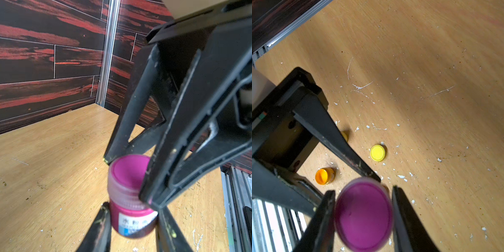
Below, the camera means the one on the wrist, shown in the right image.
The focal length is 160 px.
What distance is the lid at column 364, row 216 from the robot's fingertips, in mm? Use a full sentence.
Measured at the fingertips, my distance to the lid at column 364, row 216 is 14 mm.
